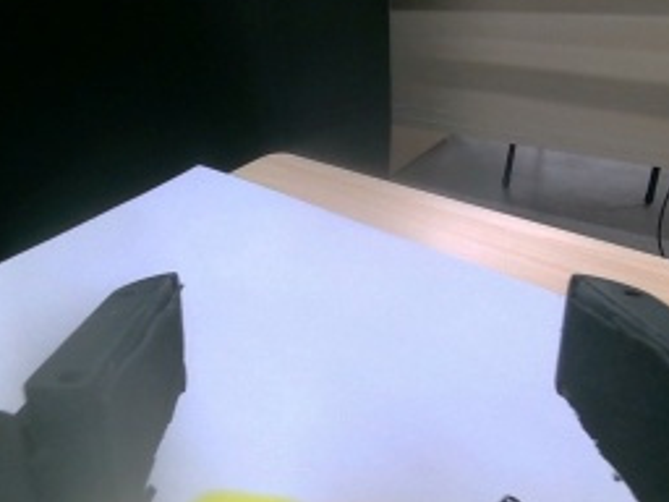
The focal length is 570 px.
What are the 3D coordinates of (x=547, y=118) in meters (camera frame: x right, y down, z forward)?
(0.528, -0.326, 1.433)

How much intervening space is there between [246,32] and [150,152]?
0.278 meters

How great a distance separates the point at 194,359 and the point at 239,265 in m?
0.101

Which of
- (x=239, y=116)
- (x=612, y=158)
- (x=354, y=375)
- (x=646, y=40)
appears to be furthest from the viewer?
(x=612, y=158)

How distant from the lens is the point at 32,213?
0.781 meters

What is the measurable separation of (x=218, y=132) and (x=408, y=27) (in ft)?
2.597

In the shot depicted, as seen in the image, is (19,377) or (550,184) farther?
(550,184)

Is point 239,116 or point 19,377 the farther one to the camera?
point 239,116

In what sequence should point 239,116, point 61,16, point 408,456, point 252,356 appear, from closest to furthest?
1. point 408,456
2. point 252,356
3. point 61,16
4. point 239,116

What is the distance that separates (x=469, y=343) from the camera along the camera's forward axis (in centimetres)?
32.1

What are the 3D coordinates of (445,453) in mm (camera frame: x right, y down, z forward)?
(52, 95, 262)

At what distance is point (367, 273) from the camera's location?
394mm

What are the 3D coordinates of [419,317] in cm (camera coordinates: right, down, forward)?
(5.2, 4.1, 34.8)

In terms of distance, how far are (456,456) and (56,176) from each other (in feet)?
2.383

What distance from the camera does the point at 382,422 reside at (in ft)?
0.927

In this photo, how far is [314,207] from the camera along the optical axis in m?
0.484

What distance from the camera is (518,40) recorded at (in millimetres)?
1381

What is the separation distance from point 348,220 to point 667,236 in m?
1.269

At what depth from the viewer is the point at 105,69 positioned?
2.665 ft

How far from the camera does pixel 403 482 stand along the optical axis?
25.2cm

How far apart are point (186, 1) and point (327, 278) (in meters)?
0.678

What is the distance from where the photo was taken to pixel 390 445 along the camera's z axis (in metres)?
0.270

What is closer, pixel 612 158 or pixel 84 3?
pixel 84 3
